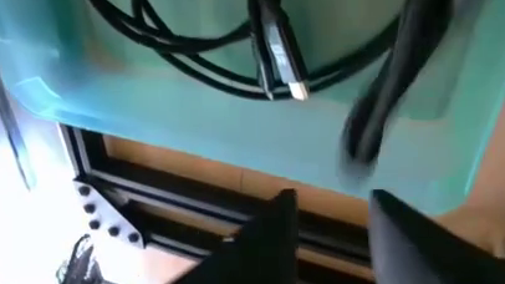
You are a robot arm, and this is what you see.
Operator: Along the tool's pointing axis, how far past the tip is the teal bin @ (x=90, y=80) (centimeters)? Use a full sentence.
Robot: The teal bin @ (x=90, y=80) lies ahead of the gripper tips, along the gripper axis, by 16.6 centimeters.
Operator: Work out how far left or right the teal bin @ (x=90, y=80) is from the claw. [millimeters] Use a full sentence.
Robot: Seen from the wrist camera, the teal bin @ (x=90, y=80) is offset from the fingertips by 150 millimeters to the left.
